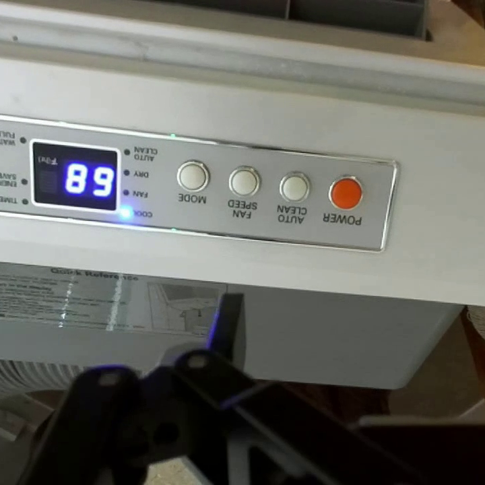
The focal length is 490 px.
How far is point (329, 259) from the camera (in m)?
0.262
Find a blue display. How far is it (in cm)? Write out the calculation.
Location: (76, 170)
Edges: (34, 172), (118, 181)
Size in the image = sqrt((118 - 34)**2 + (181 - 172)**2) = 84 px
True size ~ 4.0 cm
Depth = focal length * true size / size in the image = 490 * 4.0 / 84 = 23.3 cm
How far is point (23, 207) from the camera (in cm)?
24.6
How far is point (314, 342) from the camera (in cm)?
32.7
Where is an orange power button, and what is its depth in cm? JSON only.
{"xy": [345, 192], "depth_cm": 25.2}
